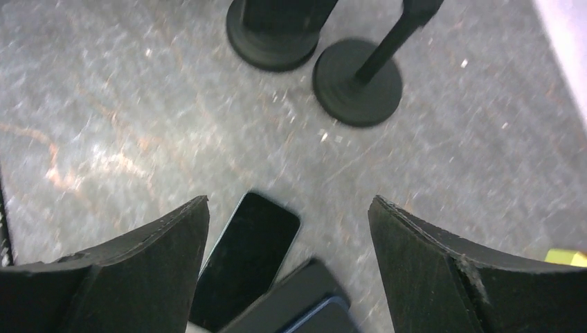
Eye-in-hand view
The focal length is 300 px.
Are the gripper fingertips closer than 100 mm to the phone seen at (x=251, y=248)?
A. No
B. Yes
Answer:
A
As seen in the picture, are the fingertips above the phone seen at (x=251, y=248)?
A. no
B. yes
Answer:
B
